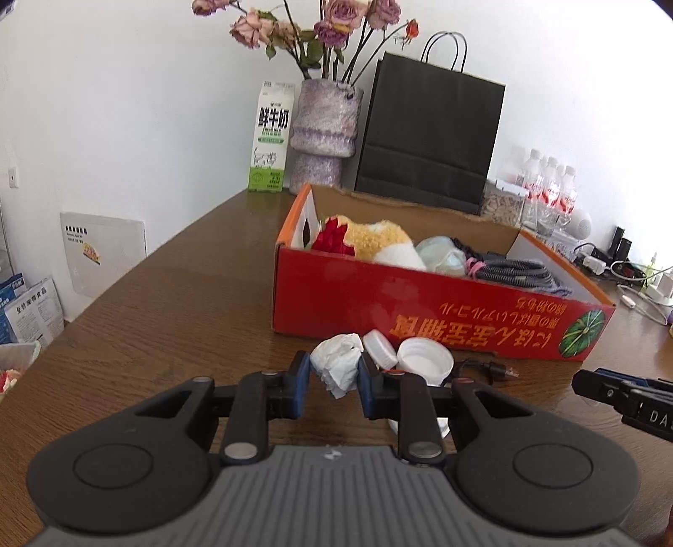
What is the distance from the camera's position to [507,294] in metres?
0.208

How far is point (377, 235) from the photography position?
0.998 ft

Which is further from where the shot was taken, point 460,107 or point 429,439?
point 460,107

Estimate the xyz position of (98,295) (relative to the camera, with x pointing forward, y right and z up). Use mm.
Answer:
(908, -857, -49)

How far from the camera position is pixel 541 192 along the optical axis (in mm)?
610

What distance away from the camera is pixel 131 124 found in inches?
25.35

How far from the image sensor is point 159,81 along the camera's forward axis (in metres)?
0.591

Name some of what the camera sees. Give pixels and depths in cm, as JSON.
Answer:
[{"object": "red cardboard box", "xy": [421, 312], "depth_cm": 21.7}, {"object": "crumpled white tissue", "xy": [339, 366], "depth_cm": 13.4}]

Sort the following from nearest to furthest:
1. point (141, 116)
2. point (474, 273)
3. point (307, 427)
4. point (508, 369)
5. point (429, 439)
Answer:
point (429, 439)
point (307, 427)
point (508, 369)
point (474, 273)
point (141, 116)

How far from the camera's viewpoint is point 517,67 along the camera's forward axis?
1.703ft

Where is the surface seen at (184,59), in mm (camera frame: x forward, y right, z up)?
(567, -368, 547)

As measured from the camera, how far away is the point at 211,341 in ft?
0.694

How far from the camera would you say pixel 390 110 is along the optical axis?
524 mm

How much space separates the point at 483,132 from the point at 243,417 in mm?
630

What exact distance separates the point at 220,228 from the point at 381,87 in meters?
0.395

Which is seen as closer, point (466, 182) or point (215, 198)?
point (466, 182)

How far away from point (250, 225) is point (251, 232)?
3.0 cm

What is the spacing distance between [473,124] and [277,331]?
54.1 cm
